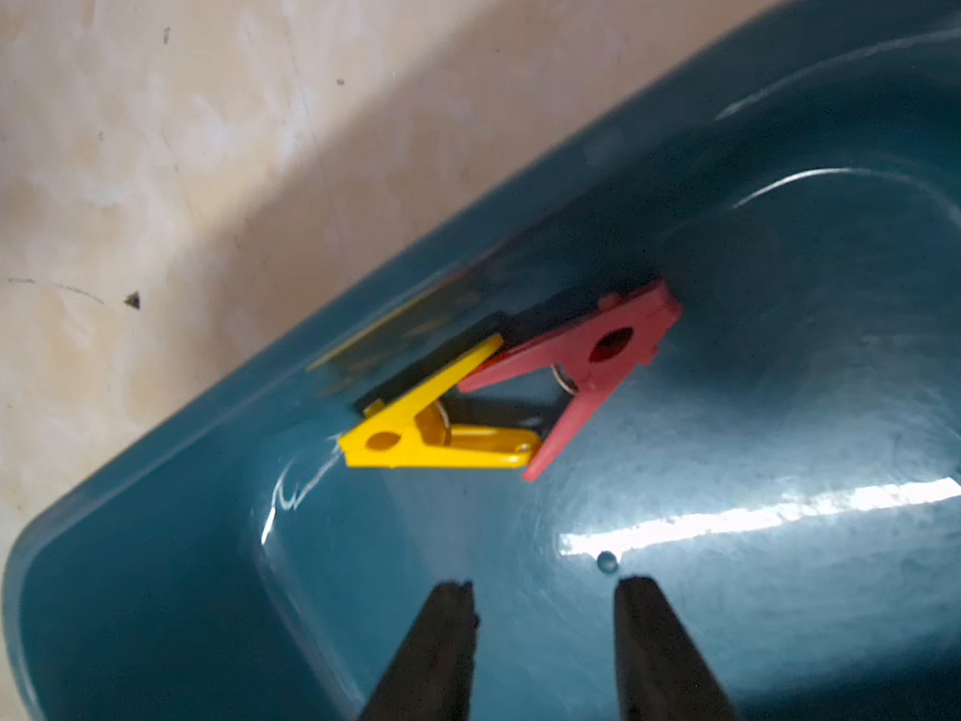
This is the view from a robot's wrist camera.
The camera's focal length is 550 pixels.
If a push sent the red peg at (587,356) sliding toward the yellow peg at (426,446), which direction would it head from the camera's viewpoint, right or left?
left

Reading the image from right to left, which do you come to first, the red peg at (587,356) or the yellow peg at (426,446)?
the red peg

